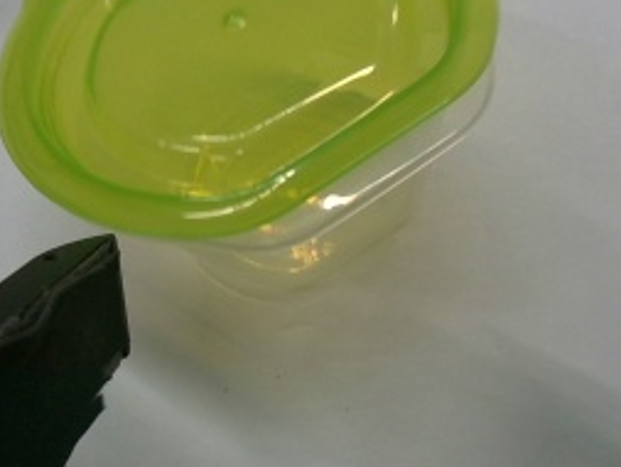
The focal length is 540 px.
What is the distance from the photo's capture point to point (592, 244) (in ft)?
0.462

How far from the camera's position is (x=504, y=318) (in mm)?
137

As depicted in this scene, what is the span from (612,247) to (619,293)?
0.013 meters

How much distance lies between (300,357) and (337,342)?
11 mm

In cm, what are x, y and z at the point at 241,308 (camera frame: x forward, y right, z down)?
(15.4, -1.9, 2.1)

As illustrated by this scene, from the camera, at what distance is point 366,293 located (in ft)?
0.485

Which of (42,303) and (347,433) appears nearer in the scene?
(42,303)

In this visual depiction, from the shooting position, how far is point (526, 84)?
16.8 cm

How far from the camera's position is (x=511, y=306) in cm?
13.8

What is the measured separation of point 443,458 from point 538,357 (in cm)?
3.4

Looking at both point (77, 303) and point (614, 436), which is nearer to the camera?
point (77, 303)

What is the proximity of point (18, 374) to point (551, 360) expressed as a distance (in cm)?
11.6

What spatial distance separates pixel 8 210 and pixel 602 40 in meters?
0.209

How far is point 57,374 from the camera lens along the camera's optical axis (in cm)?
7.0

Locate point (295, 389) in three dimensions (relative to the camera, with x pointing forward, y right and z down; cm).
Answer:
(14.0, -0.4, 4.0)

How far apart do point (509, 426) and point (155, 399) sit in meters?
0.092

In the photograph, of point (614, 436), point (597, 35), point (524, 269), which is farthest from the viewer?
point (597, 35)

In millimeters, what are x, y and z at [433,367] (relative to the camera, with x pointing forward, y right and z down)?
(135, 31, 34)

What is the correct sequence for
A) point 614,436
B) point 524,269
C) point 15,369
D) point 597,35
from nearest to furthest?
point 15,369, point 614,436, point 524,269, point 597,35

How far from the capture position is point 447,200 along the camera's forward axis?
0.511 ft

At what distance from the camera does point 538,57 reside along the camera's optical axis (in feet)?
0.562

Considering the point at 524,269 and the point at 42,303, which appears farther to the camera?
the point at 524,269

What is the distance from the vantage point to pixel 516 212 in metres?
0.150
